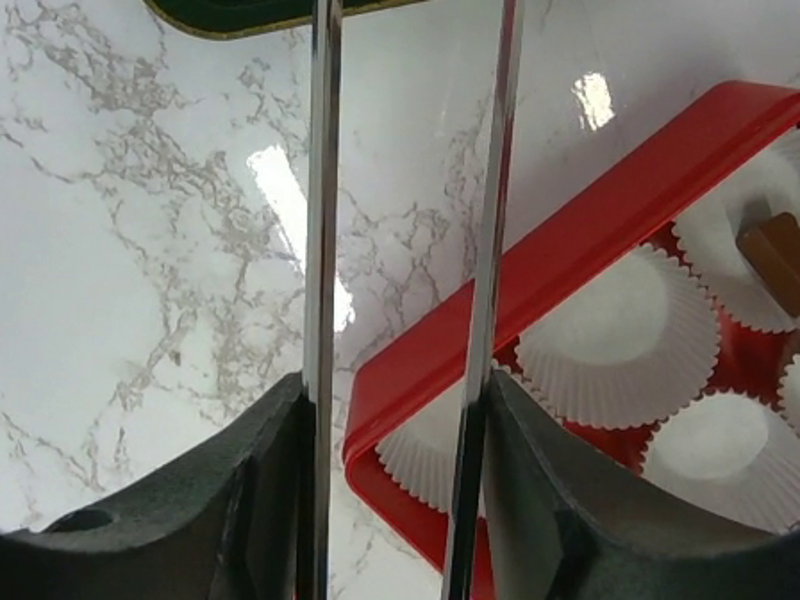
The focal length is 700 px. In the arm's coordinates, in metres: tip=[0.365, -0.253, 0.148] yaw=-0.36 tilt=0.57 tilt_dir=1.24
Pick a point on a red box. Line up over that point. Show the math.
Red box: pixel (738, 118)
Spot straight below the gripper: (404, 239)
Error right in the image ≈ 0.106 m
Error up in the image ≈ 0.050 m
Image right, in the arm's axes = (cos(yaw), sin(yaw)) = (cos(-0.36), sin(-0.36)) = (0.936, -0.352)
Image up, in the arm's axes = (-sin(yaw), cos(yaw)) = (0.352, 0.936)
Move = error right × image right + error up × image up = 0.106 × (0.936, -0.352) + 0.050 × (0.352, 0.936) = (0.117, 0.009) m
New position = tip + move = (0.365, -0.253) + (0.117, 0.009) = (0.482, -0.244) m
Distance to move = √(0.117² + 0.009²) = 0.117 m
Lined up before the move (within 0.02 m)? 0.117 ≥ 0.02, so no
